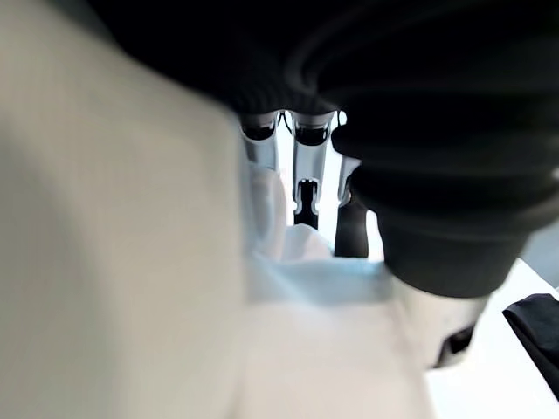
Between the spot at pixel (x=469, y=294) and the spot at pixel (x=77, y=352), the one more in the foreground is the spot at pixel (x=77, y=352).
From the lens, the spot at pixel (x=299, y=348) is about 0.089m away.
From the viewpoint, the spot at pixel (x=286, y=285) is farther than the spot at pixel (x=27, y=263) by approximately 0.038m.
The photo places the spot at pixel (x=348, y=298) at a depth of 0.100m.
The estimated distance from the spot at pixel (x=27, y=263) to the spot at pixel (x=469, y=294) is 0.123m.
